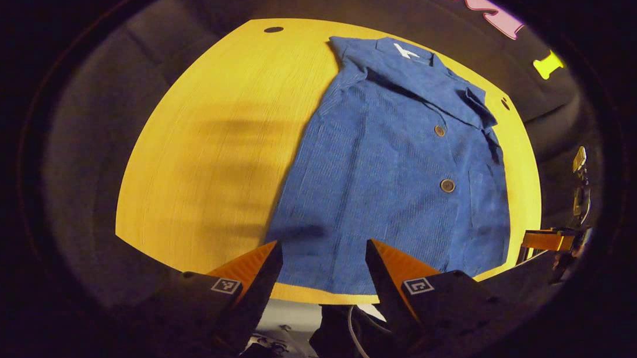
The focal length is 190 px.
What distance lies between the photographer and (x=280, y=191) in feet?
0.720

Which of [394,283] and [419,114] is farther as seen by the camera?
[419,114]

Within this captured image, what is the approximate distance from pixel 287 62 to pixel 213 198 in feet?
1.002

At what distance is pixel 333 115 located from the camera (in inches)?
9.74

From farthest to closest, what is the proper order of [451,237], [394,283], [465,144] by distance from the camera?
1. [465,144]
2. [451,237]
3. [394,283]

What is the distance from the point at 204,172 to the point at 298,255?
0.572 ft

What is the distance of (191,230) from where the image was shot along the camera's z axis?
19.9 centimetres

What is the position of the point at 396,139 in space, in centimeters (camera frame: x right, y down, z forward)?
(11.1, -6.4, 24.4)

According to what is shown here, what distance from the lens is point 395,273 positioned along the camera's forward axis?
89mm

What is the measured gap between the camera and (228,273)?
9.0cm

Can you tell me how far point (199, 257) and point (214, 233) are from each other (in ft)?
0.161

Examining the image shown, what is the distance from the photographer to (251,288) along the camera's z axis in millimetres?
78

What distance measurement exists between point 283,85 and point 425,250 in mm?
347

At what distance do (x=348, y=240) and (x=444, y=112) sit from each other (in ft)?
1.060

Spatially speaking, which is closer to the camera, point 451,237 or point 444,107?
point 451,237

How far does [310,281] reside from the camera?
7.22 inches

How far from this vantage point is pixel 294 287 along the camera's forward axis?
18.8cm

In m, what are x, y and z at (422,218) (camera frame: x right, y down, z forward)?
(0.131, 0.056, 0.204)

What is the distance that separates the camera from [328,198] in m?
0.213

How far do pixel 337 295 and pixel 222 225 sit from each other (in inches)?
6.77

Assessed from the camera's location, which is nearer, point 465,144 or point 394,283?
point 394,283

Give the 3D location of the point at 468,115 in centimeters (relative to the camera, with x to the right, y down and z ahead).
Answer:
(32.0, -15.7, 28.2)

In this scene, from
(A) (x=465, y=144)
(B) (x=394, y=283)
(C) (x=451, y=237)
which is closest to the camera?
(B) (x=394, y=283)
